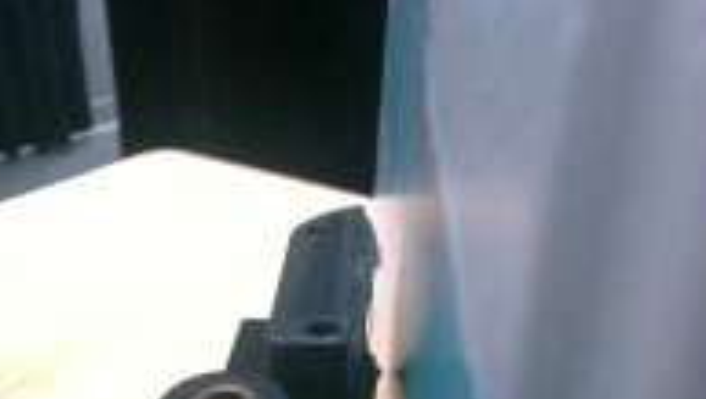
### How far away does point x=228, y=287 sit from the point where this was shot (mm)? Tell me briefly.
The camera is separated from point x=228, y=287 by 447 mm.

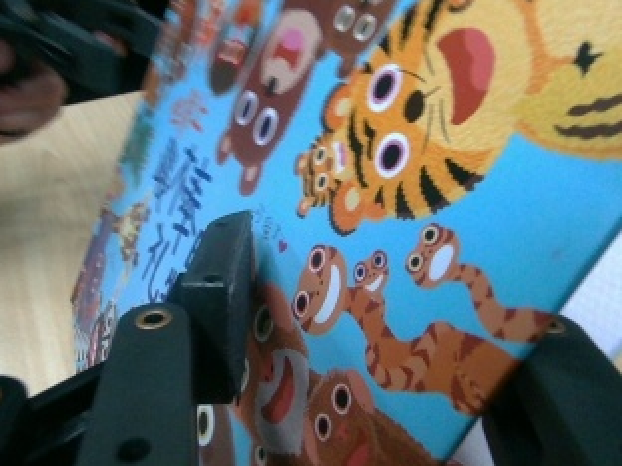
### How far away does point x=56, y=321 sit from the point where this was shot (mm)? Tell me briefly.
The camera is separated from point x=56, y=321 by 295 mm.

